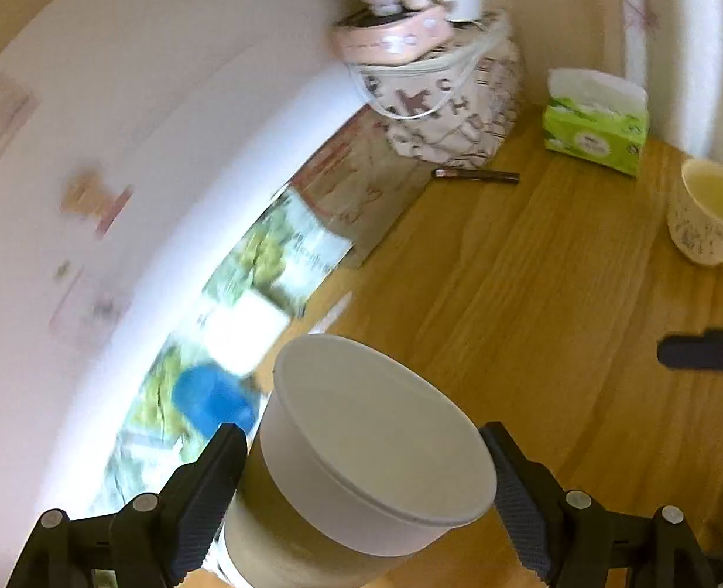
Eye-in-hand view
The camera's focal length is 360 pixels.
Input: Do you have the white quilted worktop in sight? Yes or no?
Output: no
Input: Which is the far one, pixel 344,436 or the worktop at pixel 533,304?
Output: the worktop at pixel 533,304
Input: At which pixel can you see a paper cup, and how far away, in mm?
Output: 357,485, 66 millimetres
